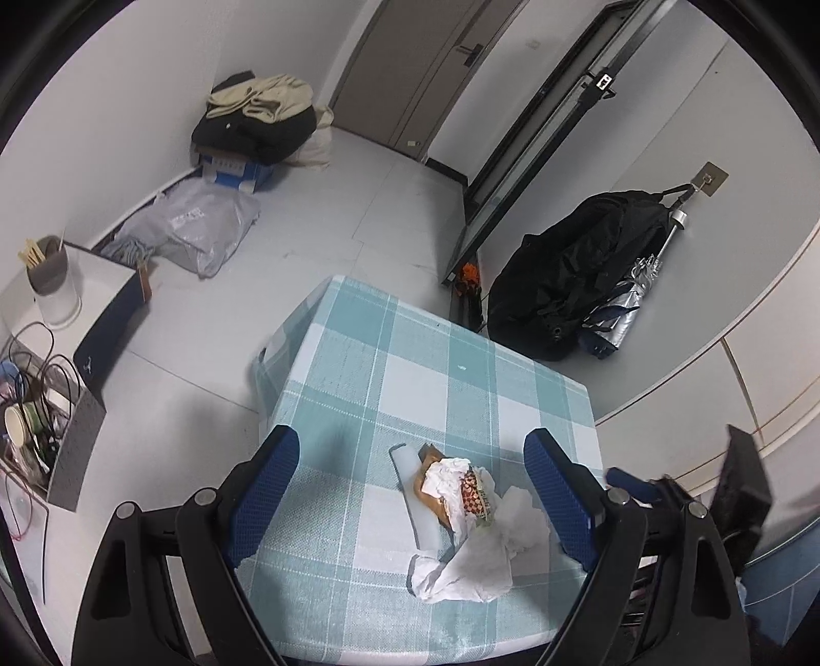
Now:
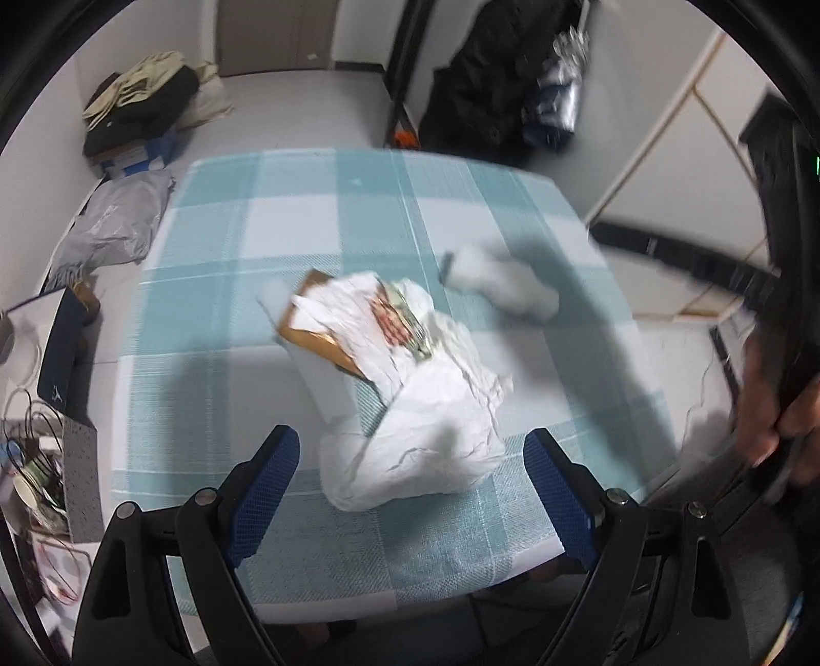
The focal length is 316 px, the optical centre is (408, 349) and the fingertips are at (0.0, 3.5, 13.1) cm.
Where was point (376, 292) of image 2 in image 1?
[467, 476]
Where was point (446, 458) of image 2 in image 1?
[479, 583]
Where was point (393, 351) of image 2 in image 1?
[467, 515]
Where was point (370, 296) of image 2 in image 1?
[463, 476]
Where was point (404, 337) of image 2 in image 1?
[477, 509]
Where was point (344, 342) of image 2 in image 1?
[447, 507]
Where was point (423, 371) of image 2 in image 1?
[480, 531]
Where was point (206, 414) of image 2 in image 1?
[342, 524]
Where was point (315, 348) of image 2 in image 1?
[429, 505]
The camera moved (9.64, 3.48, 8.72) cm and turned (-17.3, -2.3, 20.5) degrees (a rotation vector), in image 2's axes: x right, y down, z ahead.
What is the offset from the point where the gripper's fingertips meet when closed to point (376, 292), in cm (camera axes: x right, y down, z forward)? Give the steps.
In image 1: (467, 476)
Lens distortion: too large to triangulate
Estimated depth ≈ 16.9 cm
Right of the camera = (x - centre x) · depth / focal length = (376 - 408) · 16.9 / 316 = -1.7 cm
Down from the camera = (y - centre y) · depth / focal length = (292 - 349) · 16.9 / 316 = -3.0 cm
From the fingertips = (right, down, depth) - fingertips = (-1.7, -3.0, 16.9) - (0.0, 3.5, 13.1) = (-1.7, -6.5, 3.8) cm
Would the fingertips close on that exact spot? no
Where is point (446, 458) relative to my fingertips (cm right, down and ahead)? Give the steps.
In image 1: (479, 583)
Lens distortion: too large to triangulate
Estimated depth ≈ 14.3 cm
Right of the camera ≈ 1.8 cm
Down from the camera ≈ 5.2 cm
From the fingertips = (right, down, depth) - fingertips = (1.8, 5.2, 14.3) - (0.0, 3.5, 13.1) = (1.8, 1.7, 1.2) cm
Would the fingertips close on that exact spot? no
